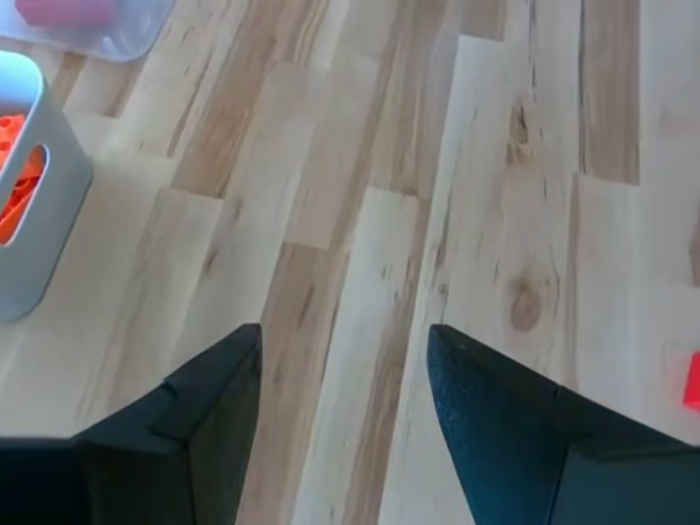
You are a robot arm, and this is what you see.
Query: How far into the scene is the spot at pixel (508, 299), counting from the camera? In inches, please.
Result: 11.6 inches
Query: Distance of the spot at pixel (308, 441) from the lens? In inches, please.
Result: 10.1 inches
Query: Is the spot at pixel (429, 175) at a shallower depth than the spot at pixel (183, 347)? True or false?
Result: False
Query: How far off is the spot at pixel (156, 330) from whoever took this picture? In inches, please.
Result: 10.6 inches
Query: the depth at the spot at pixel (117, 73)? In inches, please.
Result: 13.0 inches
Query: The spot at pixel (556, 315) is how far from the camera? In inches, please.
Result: 11.5 inches
